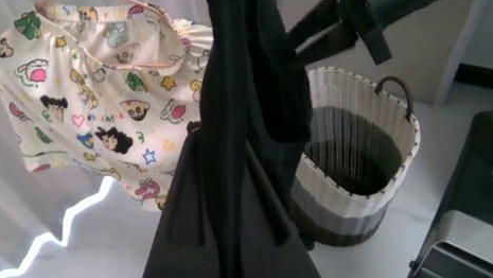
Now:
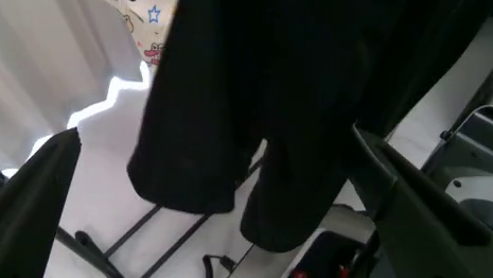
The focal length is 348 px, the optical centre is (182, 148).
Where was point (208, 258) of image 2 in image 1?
out of view
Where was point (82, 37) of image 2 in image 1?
hidden
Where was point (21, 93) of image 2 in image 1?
[23, 200]
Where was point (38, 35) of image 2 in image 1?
hidden
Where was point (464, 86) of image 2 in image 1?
[447, 150]
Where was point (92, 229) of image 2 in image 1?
out of view
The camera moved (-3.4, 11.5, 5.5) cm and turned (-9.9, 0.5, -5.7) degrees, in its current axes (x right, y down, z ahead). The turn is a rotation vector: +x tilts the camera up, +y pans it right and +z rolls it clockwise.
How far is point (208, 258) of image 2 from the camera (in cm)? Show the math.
Match in image 1: out of view, so can't triangulate
Estimated depth ≈ 108.4 cm
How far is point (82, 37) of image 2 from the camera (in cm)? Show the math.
Match in image 1: hidden, so can't triangulate
Estimated depth ≈ 141.4 cm
